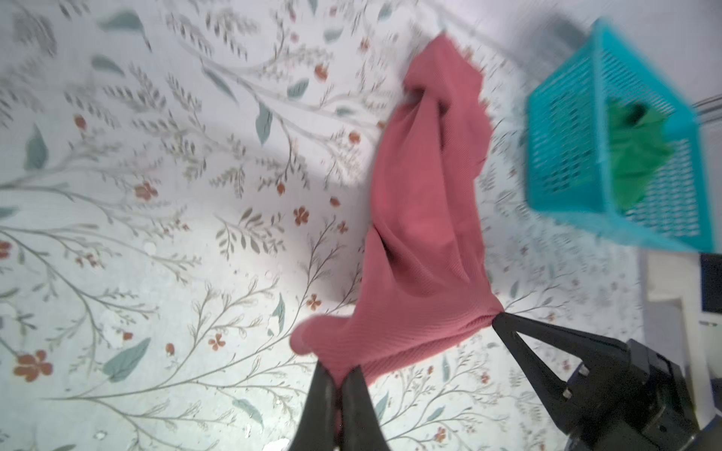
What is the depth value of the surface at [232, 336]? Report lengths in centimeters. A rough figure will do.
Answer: approx. 21 centimeters
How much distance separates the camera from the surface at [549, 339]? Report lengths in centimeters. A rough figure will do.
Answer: approx. 20 centimeters
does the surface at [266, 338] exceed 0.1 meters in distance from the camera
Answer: yep
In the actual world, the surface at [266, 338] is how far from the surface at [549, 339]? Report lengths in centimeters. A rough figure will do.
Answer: approx. 23 centimeters
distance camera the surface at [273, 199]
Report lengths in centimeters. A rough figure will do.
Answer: approx. 24 centimeters
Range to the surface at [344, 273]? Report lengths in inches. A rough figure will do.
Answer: approx. 10 inches
